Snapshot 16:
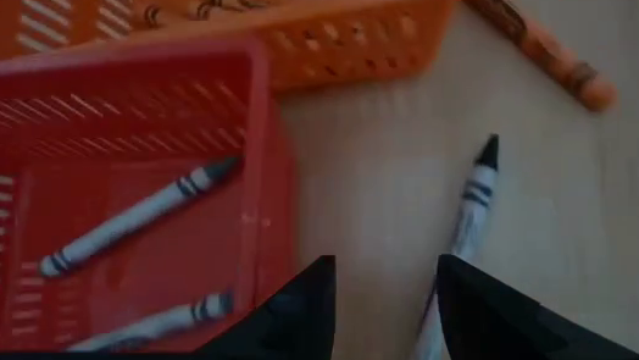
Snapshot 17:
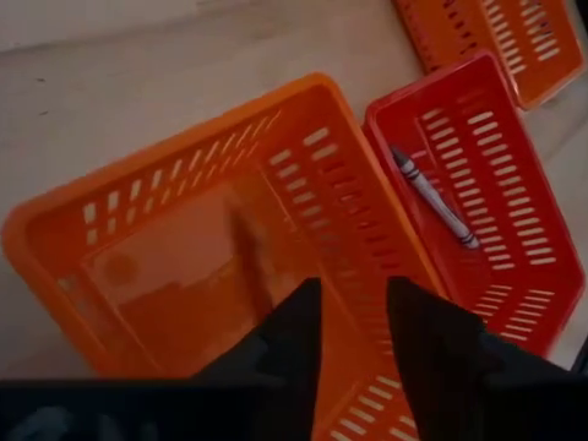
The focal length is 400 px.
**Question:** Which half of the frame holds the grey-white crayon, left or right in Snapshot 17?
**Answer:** right

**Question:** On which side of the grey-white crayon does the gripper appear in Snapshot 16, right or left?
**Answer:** right

